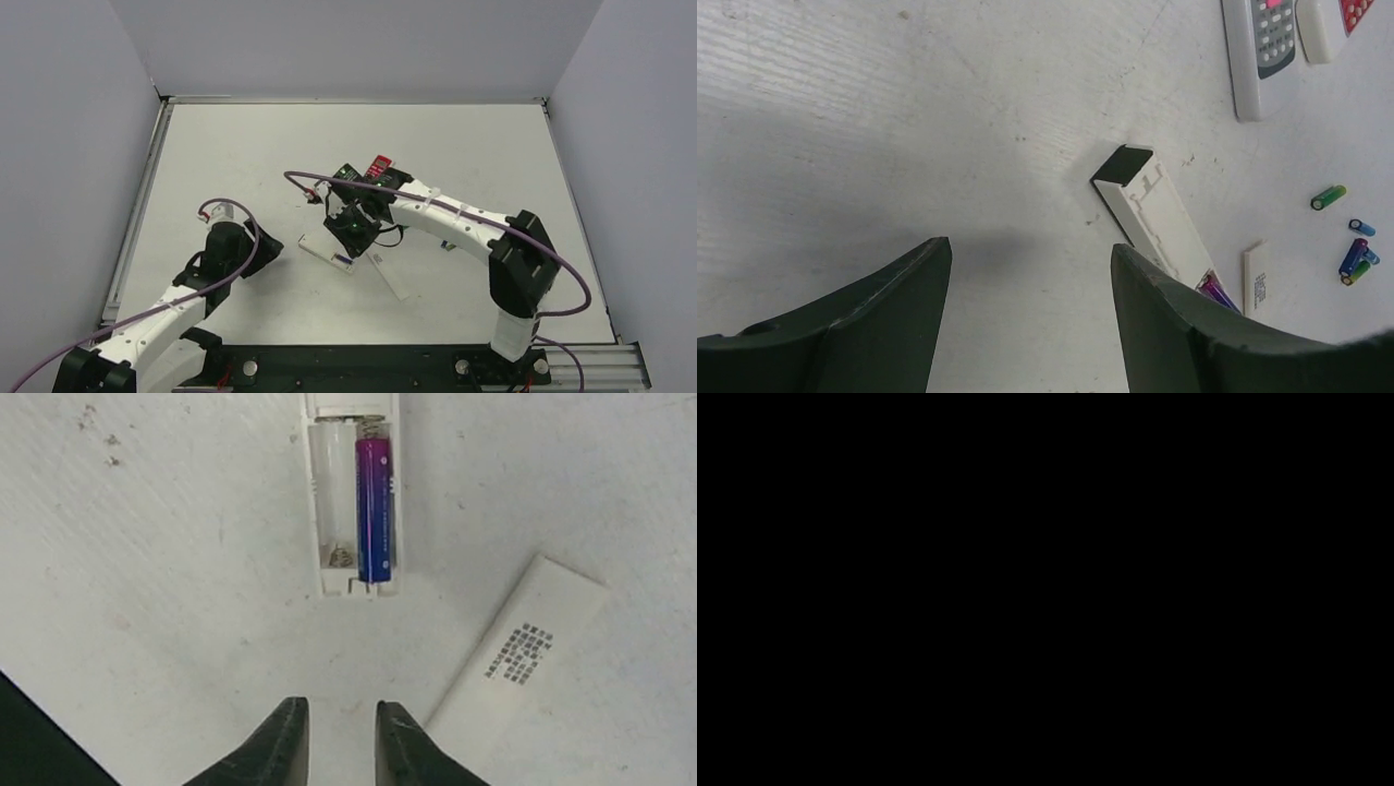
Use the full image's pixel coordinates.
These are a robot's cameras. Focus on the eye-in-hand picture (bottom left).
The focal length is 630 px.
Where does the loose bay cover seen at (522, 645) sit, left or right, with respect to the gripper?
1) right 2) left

1

